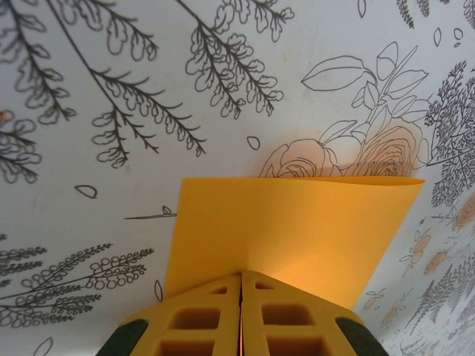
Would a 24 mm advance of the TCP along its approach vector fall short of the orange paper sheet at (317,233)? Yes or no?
No.

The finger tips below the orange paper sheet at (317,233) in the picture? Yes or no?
Yes.

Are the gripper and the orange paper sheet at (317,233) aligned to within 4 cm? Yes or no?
Yes.

